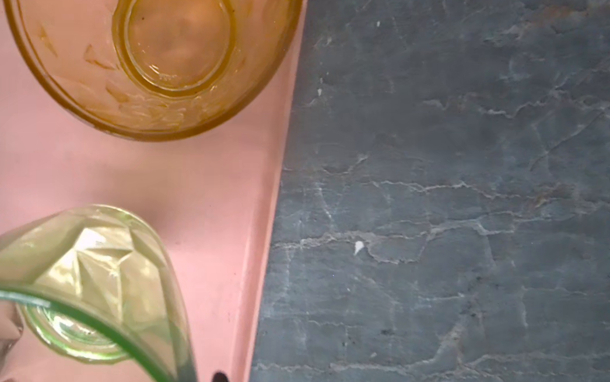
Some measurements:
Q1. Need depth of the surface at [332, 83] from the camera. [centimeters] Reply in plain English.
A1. The surface at [332, 83] is at a depth of 20.9 centimetres.

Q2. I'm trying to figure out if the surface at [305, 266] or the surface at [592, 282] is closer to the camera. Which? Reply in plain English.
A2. Comparing how far the surface at [305, 266] and the surface at [592, 282] are from the camera, the nearer is the surface at [305, 266].

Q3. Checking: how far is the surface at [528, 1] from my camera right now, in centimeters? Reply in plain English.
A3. The scene depth at the surface at [528, 1] is 22.3 centimetres.

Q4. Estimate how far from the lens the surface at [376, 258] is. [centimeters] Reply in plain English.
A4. Relative to the camera, the surface at [376, 258] sits at a depth of 23.5 centimetres.

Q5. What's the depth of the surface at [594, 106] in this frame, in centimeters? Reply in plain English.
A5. From the lens, the surface at [594, 106] is about 24.2 centimetres away.

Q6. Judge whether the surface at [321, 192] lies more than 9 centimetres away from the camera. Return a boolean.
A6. True

